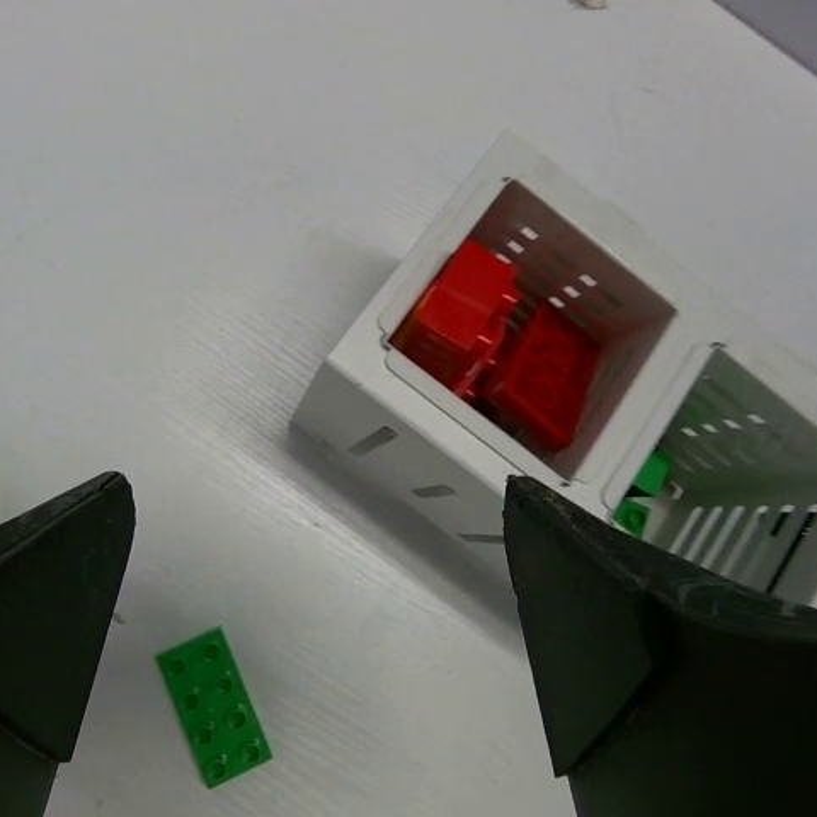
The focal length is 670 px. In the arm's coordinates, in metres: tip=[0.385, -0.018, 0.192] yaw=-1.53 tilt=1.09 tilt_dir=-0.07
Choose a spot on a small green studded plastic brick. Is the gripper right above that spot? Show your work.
Small green studded plastic brick: pixel (222, 727)
Spot straight below the gripper: (258, 520)
Error right in the picture ≈ -0.015 m
Error up in the picture ≈ -0.093 m
Picture right, in the arm's axes = (cos(yaw), sin(yaw)) = (cos(-1.53), sin(-1.53)) = (0.041, -0.999)
Picture up, in the arm's axes = (-sin(yaw), cos(yaw)) = (0.999, 0.041)
Move = error right × picture right + error up × picture up = -0.015 × (0.041, -0.999) + (-0.093) × (0.999, 0.041) = (-0.094, 0.011) m
Target = tip + move = (0.385, -0.018) + (-0.094, 0.011) = (0.291, -0.007) m
Length of the move = √((-0.094)² + 0.011²) = 0.095 m
Lined up (within 0.02 m)? 0.095 ≥ 0.02, so no
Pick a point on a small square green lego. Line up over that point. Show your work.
Small square green lego: pixel (656, 480)
Spot straight below the gripper: (258, 520)
Error right in the picture ≈ 0.169 m
Error up in the picture ≈ 0.015 m
Picture right, in the arm's axes = (cos(yaw), sin(yaw)) = (cos(-1.53), sin(-1.53)) = (0.041, -0.999)
Picture up, in the arm's axes = (-sin(yaw), cos(yaw)) = (0.999, 0.041)
Move = error right × picture right + error up × picture up = 0.169 × (0.041, -0.999) + 0.015 × (0.999, 0.041) = (0.022, -0.168) m
Target = tip + move = (0.385, -0.018) + (0.022, -0.168) = (0.407, -0.186) m
Length of the move = √(0.022² + (-0.168)²) = 0.169 m
Lined up before the move (within 0.02 m)? 0.169 ≥ 0.02, so no
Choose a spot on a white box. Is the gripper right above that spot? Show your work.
White box: pixel (778, 458)
Spot straight below the gripper: (258, 520)
Error right in the picture ≈ 0.192 m
Error up in the picture ≈ 0.020 m
Picture right, in the arm's axes = (cos(yaw), sin(yaw)) = (cos(-1.53), sin(-1.53)) = (0.041, -0.999)
Picture up, in the arm's axes = (-sin(yaw), cos(yaw)) = (0.999, 0.041)
Move = error right × picture right + error up × picture up = 0.192 × (0.041, -0.999) + 0.020 × (0.999, 0.041) = (0.028, -0.191) m
Target = tip + move = (0.385, -0.018) + (0.028, -0.191) = (0.413, -0.209) m
Length of the move = √(0.028² + (-0.191)²) = 0.193 m
Lined up (within 0.02 m)? 0.193 ≥ 0.02, so no
